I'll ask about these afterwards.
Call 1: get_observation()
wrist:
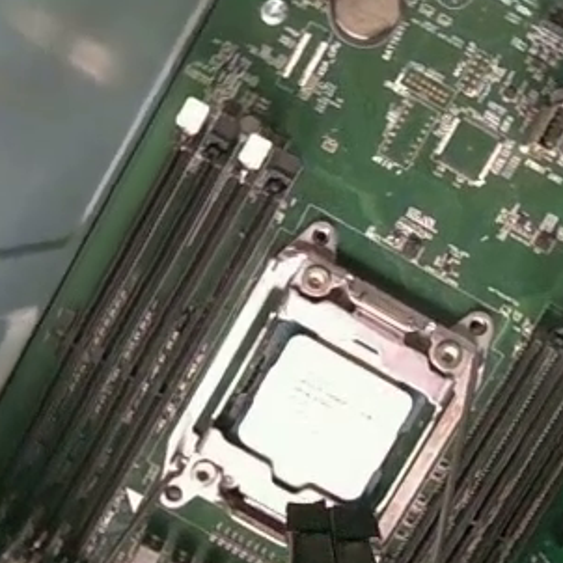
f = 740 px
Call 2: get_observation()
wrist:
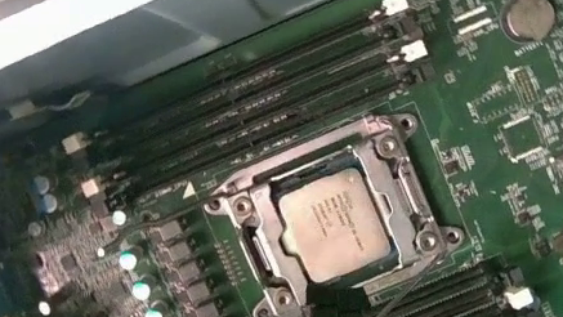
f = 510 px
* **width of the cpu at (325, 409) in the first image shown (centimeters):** 4
